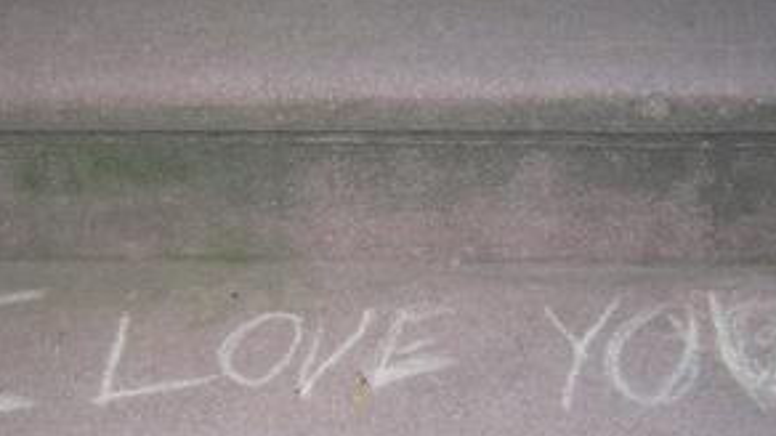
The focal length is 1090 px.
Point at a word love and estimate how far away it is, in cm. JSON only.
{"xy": [293, 338], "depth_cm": 88.7}
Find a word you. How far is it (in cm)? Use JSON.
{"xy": [734, 333], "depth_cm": 87.1}
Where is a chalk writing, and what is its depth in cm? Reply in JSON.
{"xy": [421, 354], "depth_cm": 87.0}
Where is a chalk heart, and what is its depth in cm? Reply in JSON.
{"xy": [766, 344], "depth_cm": 86.2}
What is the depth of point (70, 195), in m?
0.935
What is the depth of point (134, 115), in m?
0.882
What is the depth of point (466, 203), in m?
0.918
